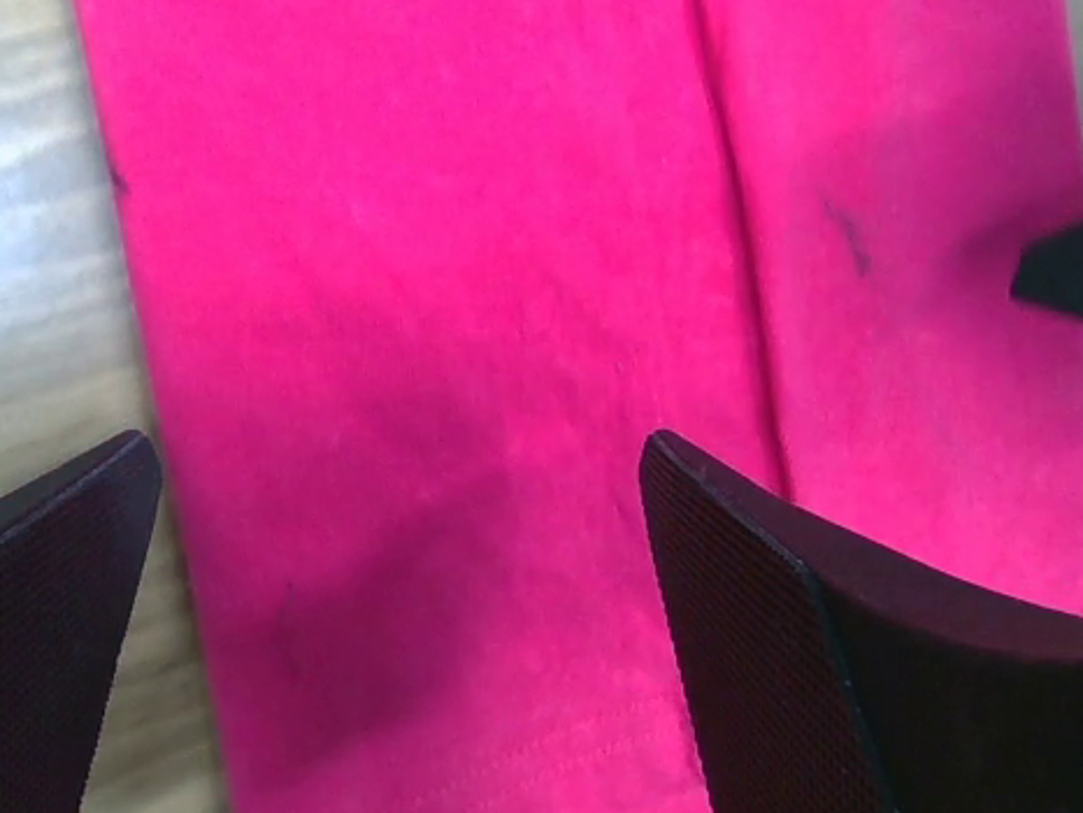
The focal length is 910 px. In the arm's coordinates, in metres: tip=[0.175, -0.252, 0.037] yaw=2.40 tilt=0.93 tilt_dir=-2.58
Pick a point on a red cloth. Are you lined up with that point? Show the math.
Red cloth: at (556, 114)
Going straight down, the gripper lands at: (357, 442)
Gap right in the picture ≈ 0.040 m
Gap up in the picture ≈ 0.064 m
Picture right, in the arm's axes = (cos(yaw), sin(yaw)) = (cos(2.40), sin(2.40)) = (-0.737, 0.675)
Picture up, in the arm's axes = (-sin(yaw), cos(yaw)) = (-0.675, -0.737)
Move = gap right × picture right + gap up × picture up = 0.040 × (-0.737, 0.675) + 0.064 × (-0.675, -0.737) = (-0.073, -0.020) m
New position = tip + move = (0.175, -0.252) + (-0.073, -0.020) = (0.102, -0.272) m
Length of the move = √((-0.073)² + (-0.020)²) = 0.076 m
Lined up (within 0.02 m)? 0.076 ≥ 0.02, so no
